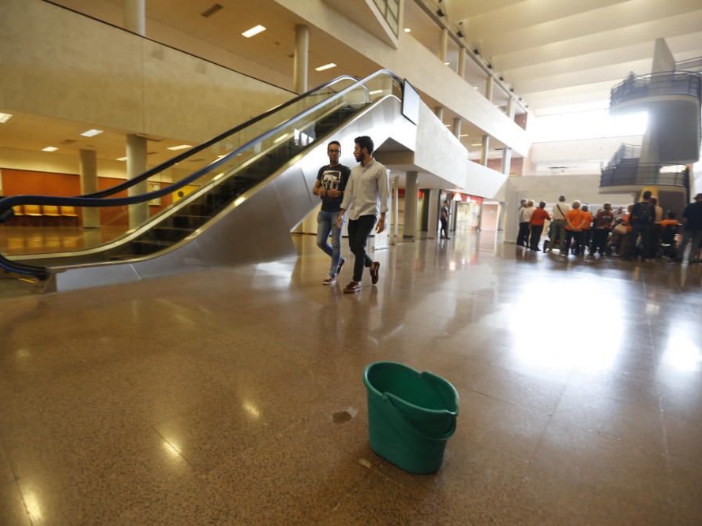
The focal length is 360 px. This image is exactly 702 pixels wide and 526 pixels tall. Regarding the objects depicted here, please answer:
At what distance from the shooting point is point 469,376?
2.14 m

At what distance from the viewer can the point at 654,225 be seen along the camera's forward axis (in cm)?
957

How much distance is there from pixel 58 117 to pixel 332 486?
1036 cm

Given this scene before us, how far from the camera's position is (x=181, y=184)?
5.47 m

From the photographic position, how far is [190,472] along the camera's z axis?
1.30m

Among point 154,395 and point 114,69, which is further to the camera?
point 114,69

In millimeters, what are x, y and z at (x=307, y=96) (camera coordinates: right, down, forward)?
(-1050, -4039, 8807)

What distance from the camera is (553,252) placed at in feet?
38.1

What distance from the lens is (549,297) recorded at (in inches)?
173

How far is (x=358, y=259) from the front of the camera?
4.31 m

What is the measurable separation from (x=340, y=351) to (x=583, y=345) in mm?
1872

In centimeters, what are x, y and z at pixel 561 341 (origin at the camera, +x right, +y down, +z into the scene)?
(166, 62, 284)

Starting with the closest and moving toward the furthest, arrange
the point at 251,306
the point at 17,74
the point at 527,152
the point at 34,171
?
1. the point at 251,306
2. the point at 17,74
3. the point at 34,171
4. the point at 527,152

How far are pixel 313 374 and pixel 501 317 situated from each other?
2142 millimetres

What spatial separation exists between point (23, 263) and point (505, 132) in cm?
3076

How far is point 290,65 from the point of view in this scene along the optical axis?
16869mm

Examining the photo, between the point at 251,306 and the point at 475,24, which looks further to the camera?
the point at 475,24

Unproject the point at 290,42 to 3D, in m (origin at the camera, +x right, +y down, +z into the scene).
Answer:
(-2.30, -8.47, 13.97)

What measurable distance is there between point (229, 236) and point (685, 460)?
5.61 m

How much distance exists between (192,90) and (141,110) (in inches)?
59.8

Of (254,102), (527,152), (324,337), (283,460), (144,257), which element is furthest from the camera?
(527,152)

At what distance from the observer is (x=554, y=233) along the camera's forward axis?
11.8m

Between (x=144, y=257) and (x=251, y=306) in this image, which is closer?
(x=251, y=306)
